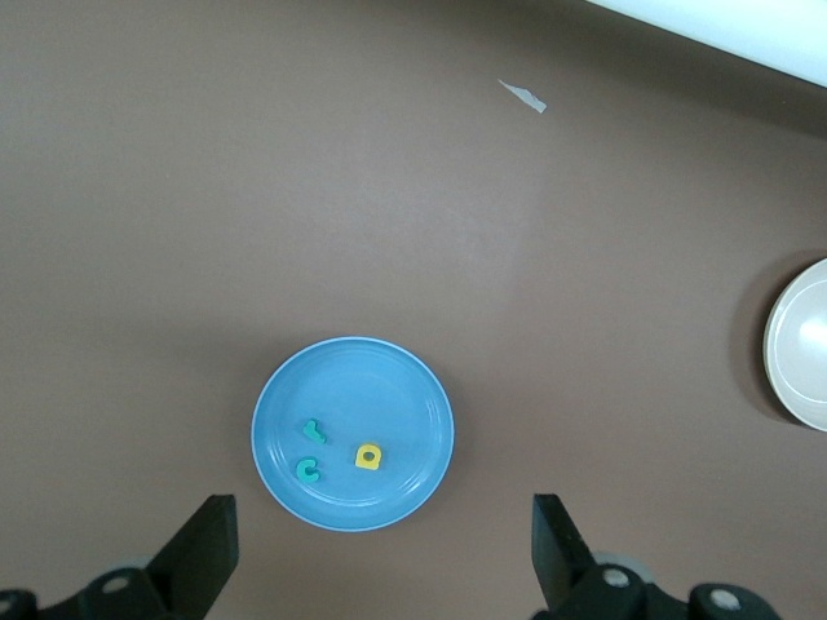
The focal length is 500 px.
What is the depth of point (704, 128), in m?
0.520
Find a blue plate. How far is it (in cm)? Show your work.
Position in the image: (349, 397)
Edges: (251, 434), (452, 434)
Size in pixels = 452 − 251 = 201 px
Physical size ≈ 19.8 cm
Depth = focal length × physical size ÷ size in pixels = 500 × 19.8 ÷ 201 = 49.3 cm
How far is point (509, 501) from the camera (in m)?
0.538
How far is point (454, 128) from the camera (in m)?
0.498
